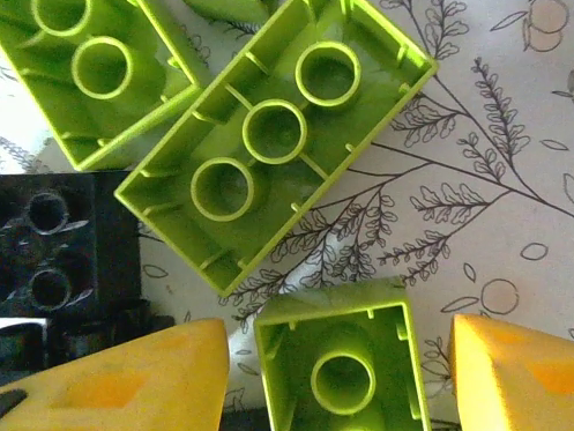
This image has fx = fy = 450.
### What is the Euclidean distance from the gripper fingertips to the small lime brick located at <336, 387>? Measure in meters. Format: JSON
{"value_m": 0.012}

